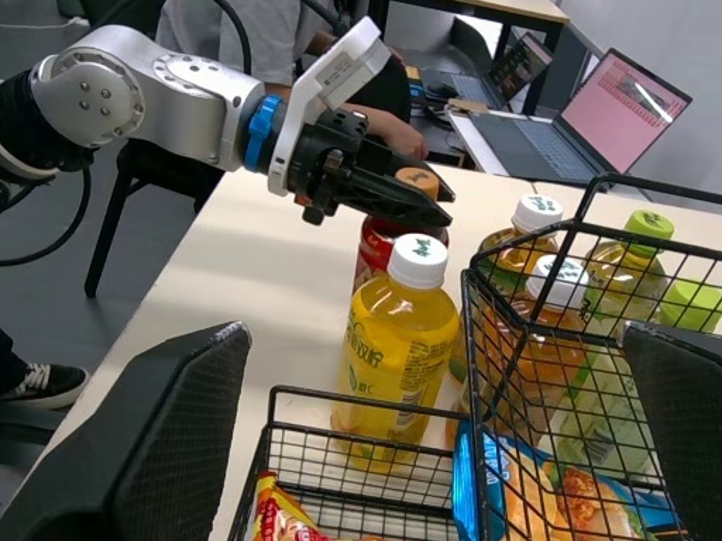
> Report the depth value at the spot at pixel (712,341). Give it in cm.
7.9
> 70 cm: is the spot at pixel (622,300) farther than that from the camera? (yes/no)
No
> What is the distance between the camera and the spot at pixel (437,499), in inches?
13.9
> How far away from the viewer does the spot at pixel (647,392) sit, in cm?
9.3
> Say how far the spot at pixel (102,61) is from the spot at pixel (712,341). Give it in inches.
13.7
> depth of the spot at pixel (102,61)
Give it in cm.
32.9
